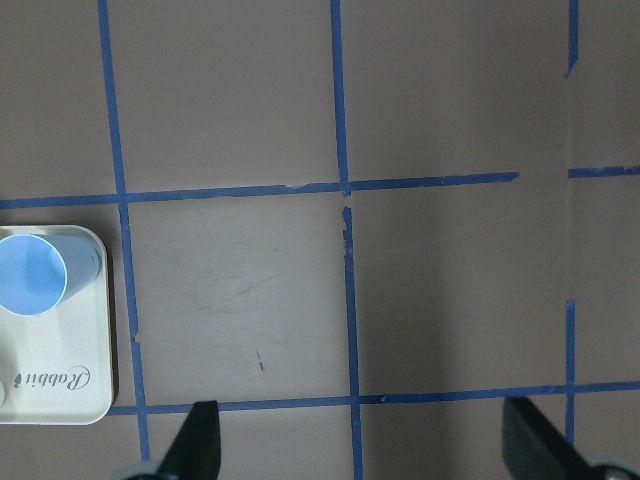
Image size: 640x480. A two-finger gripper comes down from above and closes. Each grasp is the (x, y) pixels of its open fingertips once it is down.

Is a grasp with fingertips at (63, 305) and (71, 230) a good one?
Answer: No

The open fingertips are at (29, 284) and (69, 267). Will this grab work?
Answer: No

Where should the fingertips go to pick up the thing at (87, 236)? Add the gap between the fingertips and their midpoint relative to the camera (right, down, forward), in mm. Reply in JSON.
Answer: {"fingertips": [[62, 276], [97, 285]], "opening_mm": 35, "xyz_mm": [-239, 41, 453]}

